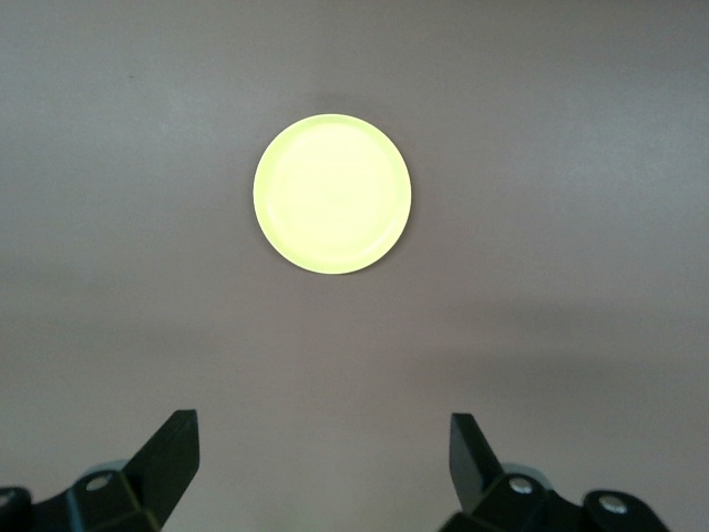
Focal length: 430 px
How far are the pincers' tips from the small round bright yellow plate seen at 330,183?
Approx. 385 millimeters.
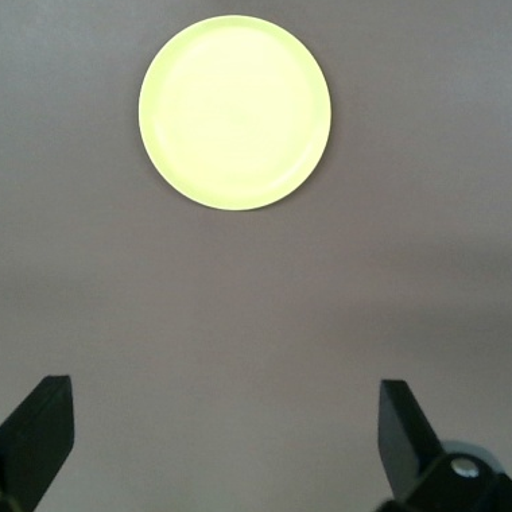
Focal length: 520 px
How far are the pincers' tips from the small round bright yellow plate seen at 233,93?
Approx. 386 millimeters.
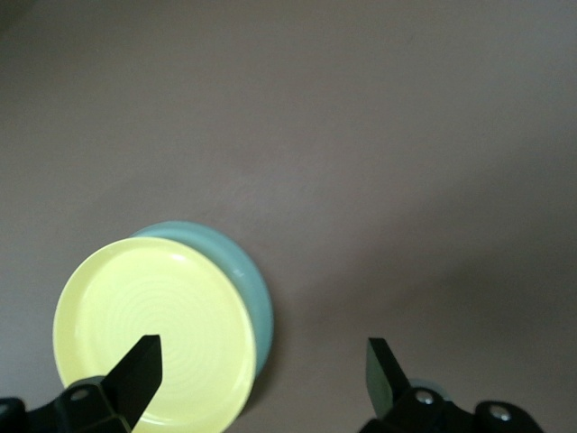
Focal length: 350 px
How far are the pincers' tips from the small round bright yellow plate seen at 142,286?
Approx. 183 millimeters.
